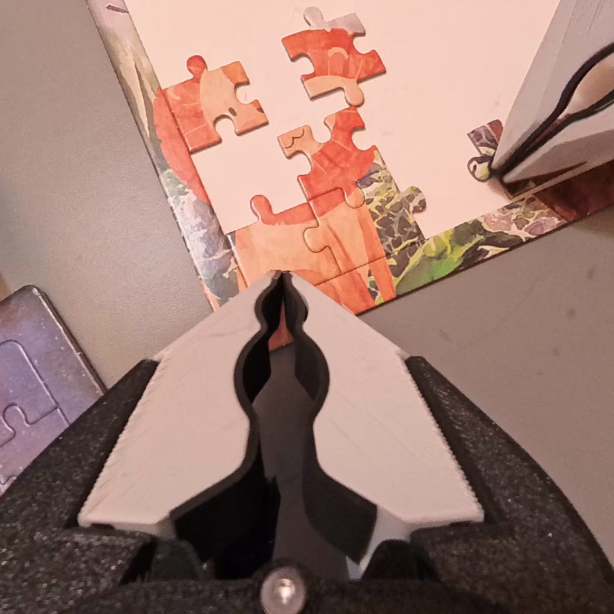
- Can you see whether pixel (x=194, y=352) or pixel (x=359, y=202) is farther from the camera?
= pixel (x=359, y=202)
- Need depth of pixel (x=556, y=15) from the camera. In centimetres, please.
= 13.2
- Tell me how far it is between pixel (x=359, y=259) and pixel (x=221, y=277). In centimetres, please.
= 5.2
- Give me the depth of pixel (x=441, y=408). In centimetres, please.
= 8.4
